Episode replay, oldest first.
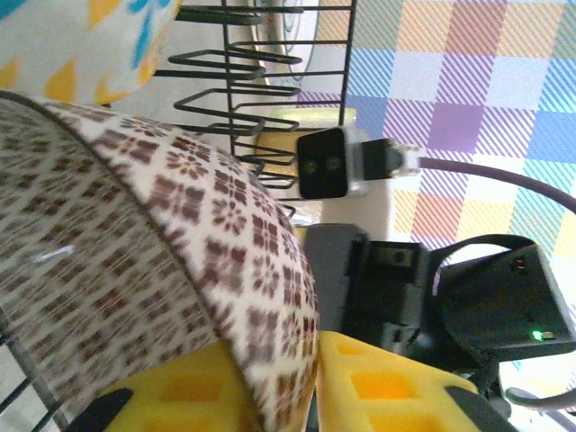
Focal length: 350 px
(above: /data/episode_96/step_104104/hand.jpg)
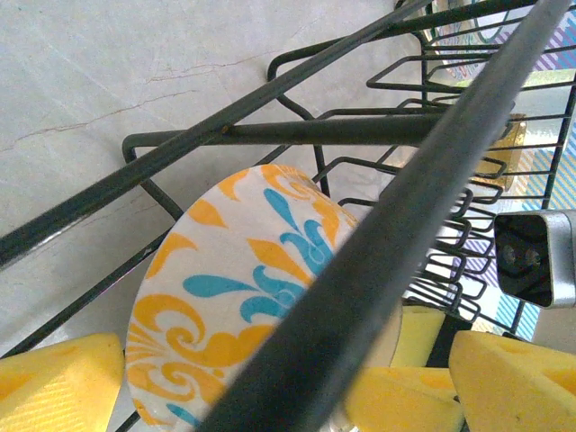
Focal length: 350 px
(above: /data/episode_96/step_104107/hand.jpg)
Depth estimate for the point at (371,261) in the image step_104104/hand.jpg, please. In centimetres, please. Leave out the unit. 19.1
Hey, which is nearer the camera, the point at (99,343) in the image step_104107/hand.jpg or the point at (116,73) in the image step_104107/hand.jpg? point at (99,343) in the image step_104107/hand.jpg
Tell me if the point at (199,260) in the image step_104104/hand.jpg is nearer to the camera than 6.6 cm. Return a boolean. true
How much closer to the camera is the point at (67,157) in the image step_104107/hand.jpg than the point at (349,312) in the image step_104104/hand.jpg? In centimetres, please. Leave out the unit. 6.8
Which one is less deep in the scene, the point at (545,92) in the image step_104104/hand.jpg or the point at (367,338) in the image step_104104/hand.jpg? point at (367,338) in the image step_104104/hand.jpg
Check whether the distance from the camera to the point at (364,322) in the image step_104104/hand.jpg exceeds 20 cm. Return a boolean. false
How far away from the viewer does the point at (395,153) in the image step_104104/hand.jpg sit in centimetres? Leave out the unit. 21.1
